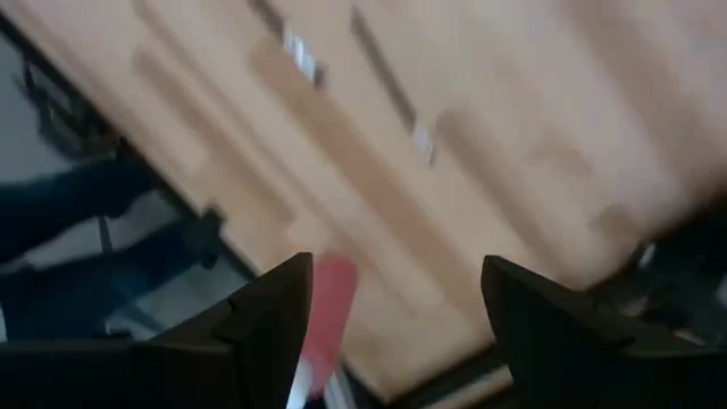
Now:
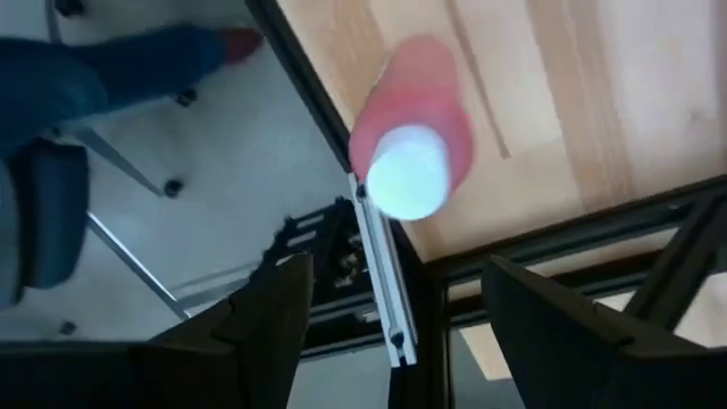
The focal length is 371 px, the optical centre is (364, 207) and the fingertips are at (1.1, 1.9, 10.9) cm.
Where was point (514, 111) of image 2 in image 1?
[407, 286]
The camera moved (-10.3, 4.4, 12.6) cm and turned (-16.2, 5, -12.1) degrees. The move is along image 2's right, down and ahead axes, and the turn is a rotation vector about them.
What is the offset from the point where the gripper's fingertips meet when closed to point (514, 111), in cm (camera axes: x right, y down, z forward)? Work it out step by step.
Same point in image 1: (407, 286)
Lens distortion: small
Without the rotation = (407, 286) rotated by (16.2, -5, 12.1) degrees = (368, 184)
Shift in x = 368 − 514 = -146 px
Pixels from centre = 368 − 364 = 4 px
Depth = (focal length × move right − pixels from centre × move ahead) ÷ shift = (371 × (-10.3) − 4 × 12.6) ÷ (-146) = (-3821.3 − 50.4) ÷ (-146) = -3871.7 ÷ (-146) = 26.5 cm
Right of the camera = (x − centre x) × depth ÷ focal length = (514 − 364) × 26.5 ÷ 371 = 10.7 cm
Down from the camera = (y − centre y) × depth ÷ focal length = (111 − 207) × 26.5 ÷ 371 = -6.9 cm
Offset = (right, down, depth) − fingertips = (10.7, -6.9, 26.5) − (1.1, 1.9, 10.9) = (9.6, -8.8, 15.6) cm
Would the fingertips close on that exact spot? no
